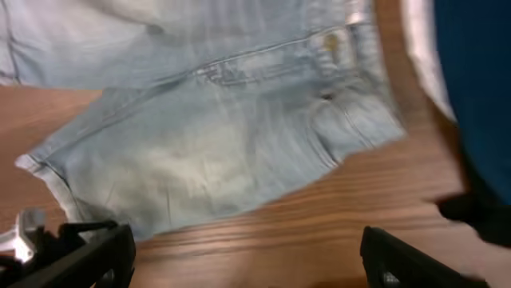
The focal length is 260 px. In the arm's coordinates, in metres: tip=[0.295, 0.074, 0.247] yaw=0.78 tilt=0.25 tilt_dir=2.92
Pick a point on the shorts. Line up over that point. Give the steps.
Shorts: at (200, 137)
Going straight down, the gripper lands at: (280, 132)
Offset right in the image: about -0.114 m
Offset up in the image: about -0.015 m
Image right, in the arm's axes = (cos(yaw), sin(yaw)) = (cos(0.78), sin(0.78)) = (0.711, 0.703)
Image up, in the arm's axes = (-sin(yaw), cos(yaw)) = (-0.703, 0.711)
Move = offset right * image right + offset up * image up = -0.114 * (0.711, 0.703) + (-0.015) * (-0.703, 0.711) = (-0.071, -0.091) m
Goal = tip + move = (0.295, 0.074) + (-0.071, -0.091) = (0.224, -0.017) m
Length of the move = sqrt((-0.071)^2 + (-0.091)^2) = 0.115 m
Already lined up (within 0.02 m)? 0.115 >= 0.02, so no
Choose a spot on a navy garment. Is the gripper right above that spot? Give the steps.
Navy garment: at (475, 80)
Going straight down, the gripper lands at: (280, 132)
Offset right in the image: about 0.208 m
Offset up in the image: about 0.061 m
Image right, in the arm's axes = (cos(yaw), sin(yaw)) = (cos(0.78), sin(0.78)) = (0.711, 0.703)
Image up, in the arm's axes = (-sin(yaw), cos(yaw)) = (-0.703, 0.711)
Move = offset right * image right + offset up * image up = 0.208 * (0.711, 0.703) + 0.061 * (-0.703, 0.711) = (0.105, 0.190) m
Goal = tip + move = (0.295, 0.074) + (0.105, 0.190) = (0.400, 0.264) m
Length of the move = sqrt(0.105^2 + 0.190^2) = 0.217 m
Lined up (within 0.02 m)? 0.217 >= 0.02, so no
